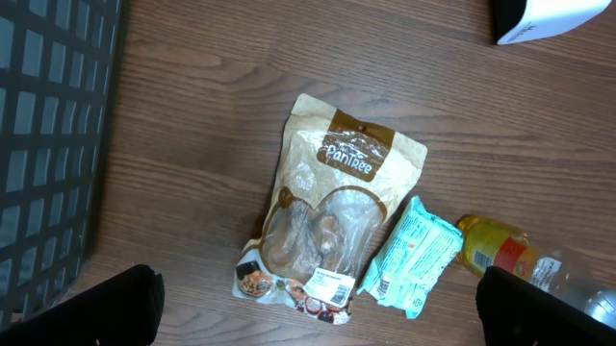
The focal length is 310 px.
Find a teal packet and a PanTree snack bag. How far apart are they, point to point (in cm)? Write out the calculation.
Teal packet: pixel (422, 246), depth ≈ 33.6 cm
PanTree snack bag: pixel (351, 162), depth ≈ 33.2 cm
Offset in the image plane ≈ 11.8 cm
Depth offset = 33.6 - 33.2 = 0.4 cm
Total distance = √(offset in the image plane² + depth offset²) = √(11.8² + 0.4²) = 11.8 cm
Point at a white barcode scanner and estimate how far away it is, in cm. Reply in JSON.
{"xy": [529, 19], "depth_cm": 29.3}
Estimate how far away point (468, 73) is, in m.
0.350
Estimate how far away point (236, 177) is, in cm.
34.4
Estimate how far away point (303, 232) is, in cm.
31.9
